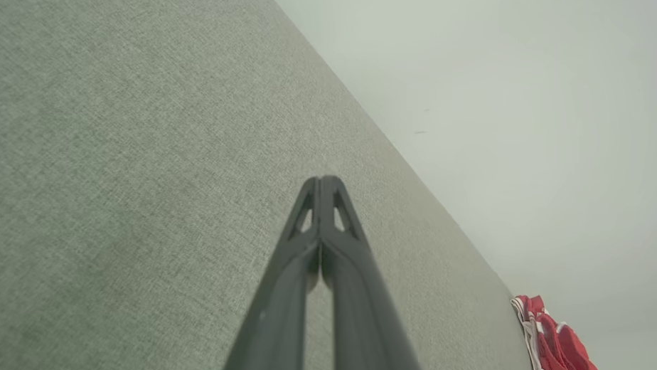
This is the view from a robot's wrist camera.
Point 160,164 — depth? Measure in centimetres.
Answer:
Maybe 19.9 centimetres.
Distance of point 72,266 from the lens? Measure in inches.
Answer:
About 5.6 inches.
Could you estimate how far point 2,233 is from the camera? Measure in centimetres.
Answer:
About 12.8 centimetres.
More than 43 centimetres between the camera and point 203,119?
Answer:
No.
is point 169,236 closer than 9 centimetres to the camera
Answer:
No.
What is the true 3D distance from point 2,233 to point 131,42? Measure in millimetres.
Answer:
I'd say 147 millimetres.
